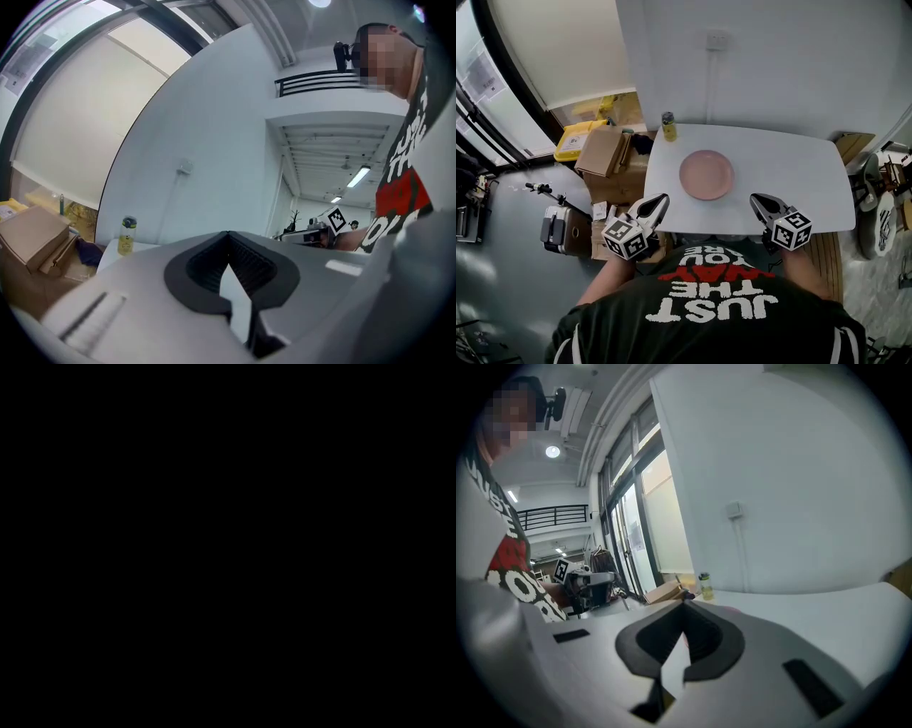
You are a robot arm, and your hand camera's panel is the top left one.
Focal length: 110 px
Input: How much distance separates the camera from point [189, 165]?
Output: It's roughly 67.5 cm from the lens.
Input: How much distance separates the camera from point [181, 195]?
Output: It's roughly 67.9 cm from the lens.
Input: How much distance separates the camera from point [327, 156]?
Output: It's roughly 191.1 cm from the lens.
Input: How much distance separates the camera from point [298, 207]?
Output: It's roughly 455.5 cm from the lens.
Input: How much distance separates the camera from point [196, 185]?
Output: It's roughly 75.4 cm from the lens.
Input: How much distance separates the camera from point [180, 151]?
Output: It's roughly 63.1 cm from the lens.
